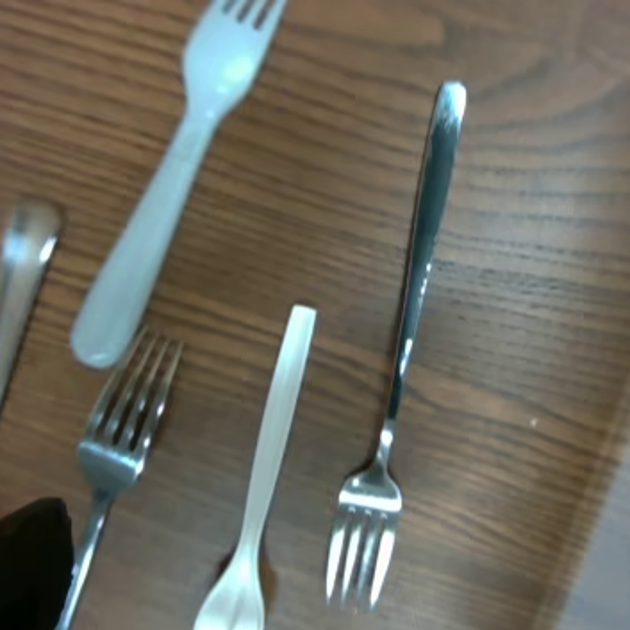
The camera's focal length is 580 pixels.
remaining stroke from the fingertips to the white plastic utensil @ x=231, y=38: 154 millimetres.
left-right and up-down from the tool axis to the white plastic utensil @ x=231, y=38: 44 millimetres to the left, 73 millimetres up.
